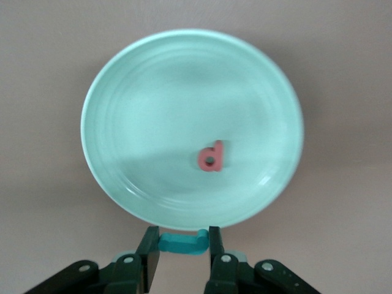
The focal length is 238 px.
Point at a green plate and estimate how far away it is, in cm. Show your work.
Pixel: (122, 92)
Opposite edges: (80, 137), (302, 122)
Size in the image = √((302 - 80)² + (137 - 122)²) = 223 px
Real size ≈ 19.3 cm
Depth = focal length × real size / size in the image = 238 × 19.3 / 223 = 20.6 cm
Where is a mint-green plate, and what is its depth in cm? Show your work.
Pixel: (135, 110)
Opposite edges: (81, 139), (302, 119)
Size in the image = √((302 - 81)² + (139 - 119)²) = 222 px
Real size ≈ 19.1 cm
Depth = focal length × real size / size in the image = 238 × 19.1 / 222 = 20.5 cm
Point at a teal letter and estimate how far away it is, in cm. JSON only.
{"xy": [181, 242], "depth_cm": 14.6}
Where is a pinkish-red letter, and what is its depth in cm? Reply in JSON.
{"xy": [212, 156], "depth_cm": 23.8}
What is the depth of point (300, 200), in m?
0.274
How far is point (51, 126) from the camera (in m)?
0.231
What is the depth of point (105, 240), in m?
0.302
